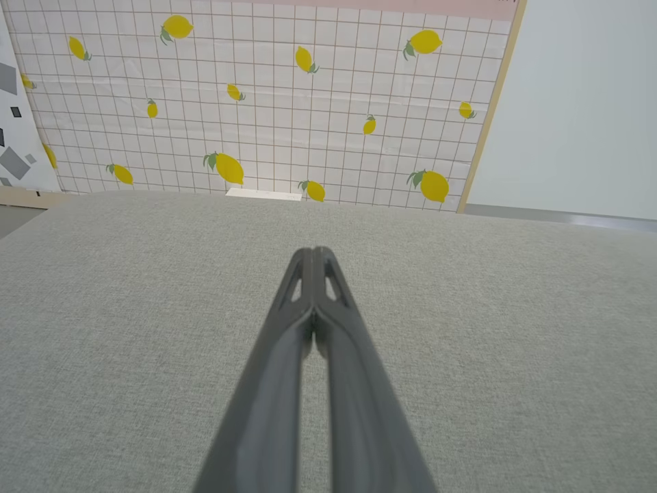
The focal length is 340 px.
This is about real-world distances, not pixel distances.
**Question:** What's the as-the-crow-flies distance from the point at (505,431) to the point at (127,52)? Use a full sentence.
**Answer:** The straight-line distance between the point at (505,431) and the point at (127,52) is 104.4cm.

**Question:** Compute the depth of the point at (24,33) in camera coordinates. Use a full sentence.
**Answer:** Along the camera's viewing axis, the point at (24,33) is 75.4cm out.

**Question:** Compare the point at (464,279) with the point at (230,367): which one is closer to the camera? Use a full sentence.
**Answer:** Out of the point at (464,279) and the point at (230,367), closest to the camera is the point at (230,367).

**Question:** Would you say the point at (395,246) sits under 30cm away from the camera? Answer yes or no.
**Answer:** no

**Question:** How far from the camera would you say the point at (505,431) is? Use a full sentence.
**Answer:** The estimated depth of the point at (505,431) from the camera is 21.1cm.

